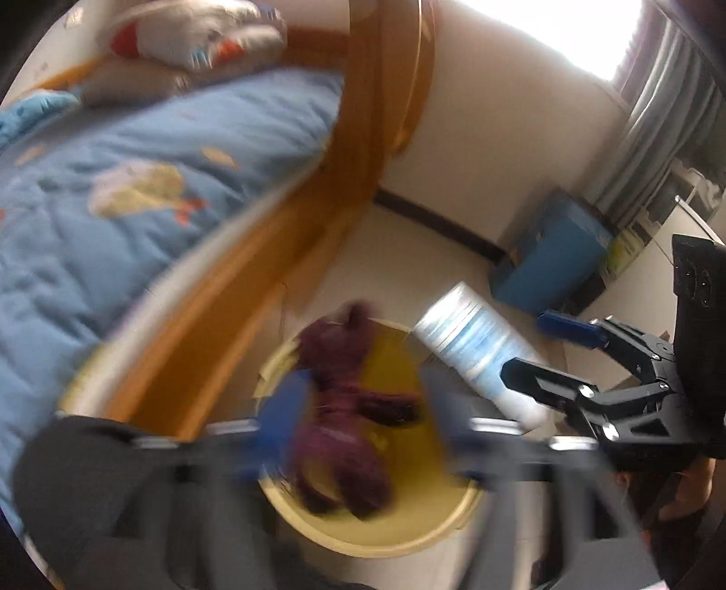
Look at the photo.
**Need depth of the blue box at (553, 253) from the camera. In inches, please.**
The blue box at (553, 253) appears at a camera distance of 29.7 inches.

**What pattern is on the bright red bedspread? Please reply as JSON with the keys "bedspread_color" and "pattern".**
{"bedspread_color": "blue, not bright red", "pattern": "fish-like figure in yellow and orange"}

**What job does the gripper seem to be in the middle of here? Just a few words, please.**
Moving a plush toy at a container

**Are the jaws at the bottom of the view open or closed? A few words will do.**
Open, with jaws apart

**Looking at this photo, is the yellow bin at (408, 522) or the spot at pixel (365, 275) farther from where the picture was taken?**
Ranking the yellow bin at (408, 522) and the spot at pixel (365, 275) by depth, the farther comes out as the spot at pixel (365, 275).

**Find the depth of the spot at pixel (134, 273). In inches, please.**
The picture puts the spot at pixel (134, 273) at a depth of 6.6 inches.

